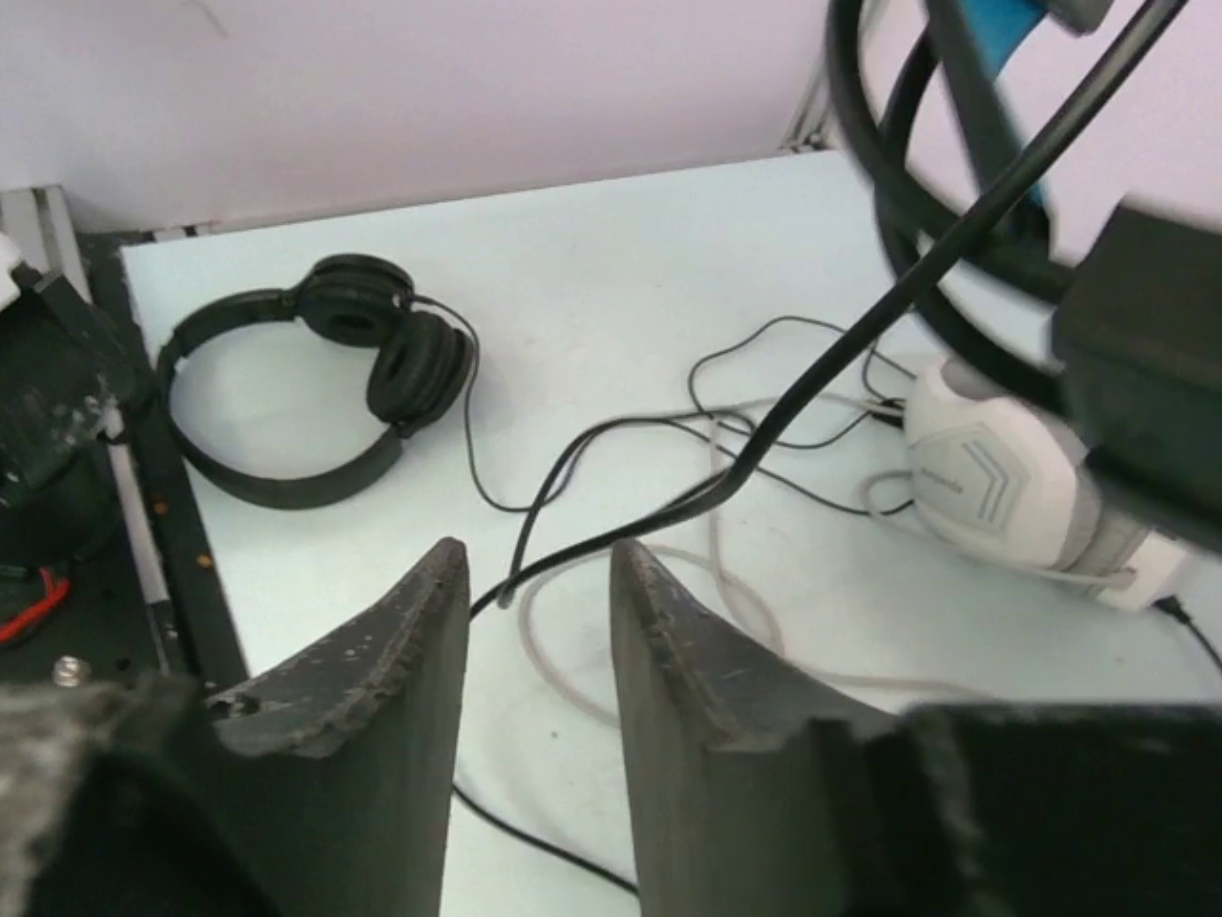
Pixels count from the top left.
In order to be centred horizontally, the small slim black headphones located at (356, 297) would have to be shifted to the right.
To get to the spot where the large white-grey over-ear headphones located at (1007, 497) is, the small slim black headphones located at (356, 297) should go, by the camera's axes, 366 mm right, 117 mm down and 40 mm back.
